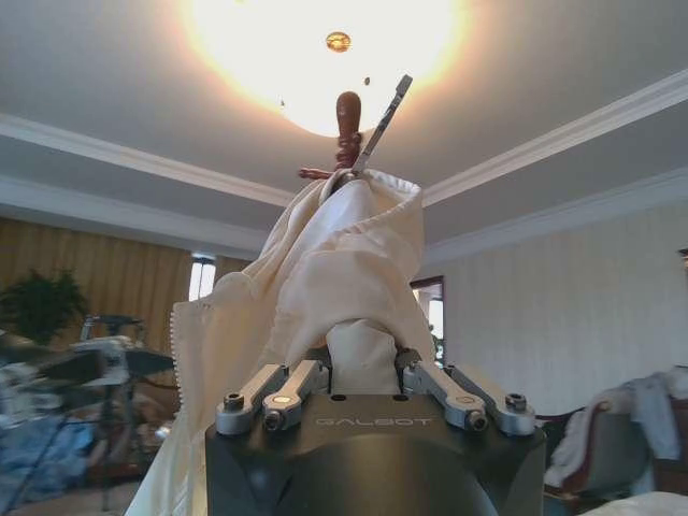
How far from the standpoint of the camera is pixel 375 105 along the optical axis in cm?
209.6

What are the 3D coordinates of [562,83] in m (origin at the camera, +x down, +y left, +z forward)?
(-1.037, -1.301, 2.430)

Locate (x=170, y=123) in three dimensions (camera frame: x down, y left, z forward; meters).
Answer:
(-1.001, 1.225, 3.032)

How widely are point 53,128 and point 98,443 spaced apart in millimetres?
2510

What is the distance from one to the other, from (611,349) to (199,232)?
4115mm

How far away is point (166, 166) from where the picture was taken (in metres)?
3.602

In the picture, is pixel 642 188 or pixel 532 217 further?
pixel 532 217

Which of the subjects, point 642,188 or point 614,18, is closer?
point 614,18

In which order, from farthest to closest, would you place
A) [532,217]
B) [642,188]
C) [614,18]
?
[532,217] > [642,188] > [614,18]

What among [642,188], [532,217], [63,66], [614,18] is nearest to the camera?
[614,18]

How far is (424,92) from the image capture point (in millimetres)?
2570

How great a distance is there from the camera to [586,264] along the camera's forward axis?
11.960 feet

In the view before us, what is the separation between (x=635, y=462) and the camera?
2.916 meters

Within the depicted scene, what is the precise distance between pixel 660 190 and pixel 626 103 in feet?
3.626

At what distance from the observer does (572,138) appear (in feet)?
9.267

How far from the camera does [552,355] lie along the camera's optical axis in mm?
3781

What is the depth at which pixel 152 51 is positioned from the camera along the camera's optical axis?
2.323 meters

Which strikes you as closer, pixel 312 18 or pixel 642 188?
pixel 312 18

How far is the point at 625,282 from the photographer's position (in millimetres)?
3362

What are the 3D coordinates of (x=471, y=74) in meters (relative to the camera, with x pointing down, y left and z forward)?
(-1.065, -0.752, 2.387)

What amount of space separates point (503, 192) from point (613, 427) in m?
1.936

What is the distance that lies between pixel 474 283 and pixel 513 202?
1156 millimetres

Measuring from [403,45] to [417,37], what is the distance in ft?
0.292
